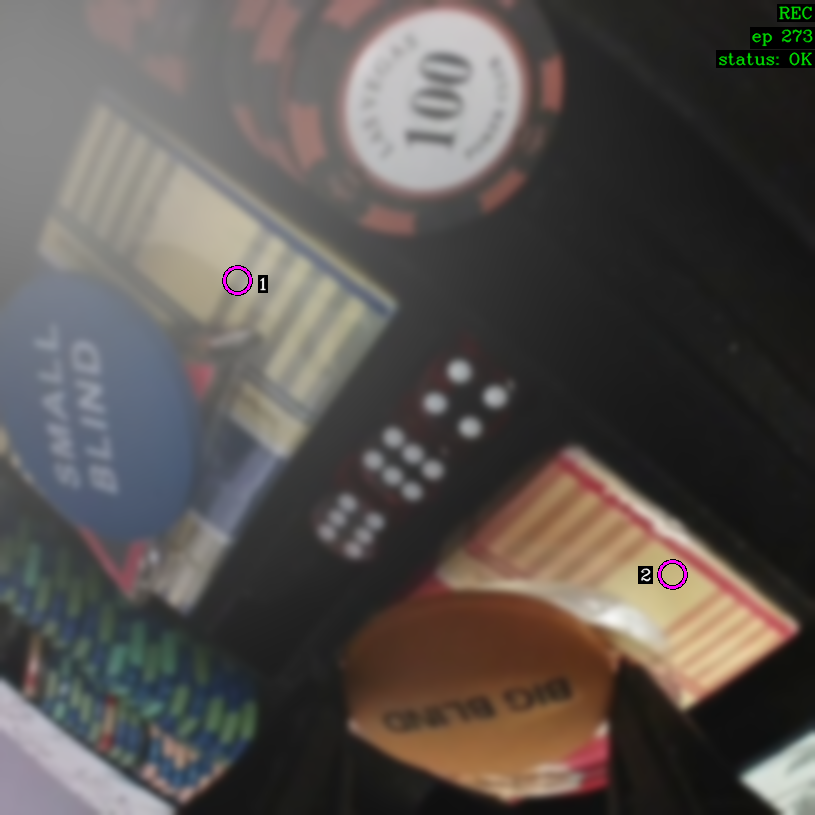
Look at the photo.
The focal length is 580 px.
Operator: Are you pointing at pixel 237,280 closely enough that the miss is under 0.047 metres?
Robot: no
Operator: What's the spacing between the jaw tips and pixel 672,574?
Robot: approx 0.040 metres
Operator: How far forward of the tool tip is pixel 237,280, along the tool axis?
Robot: Still 0.021 metres.
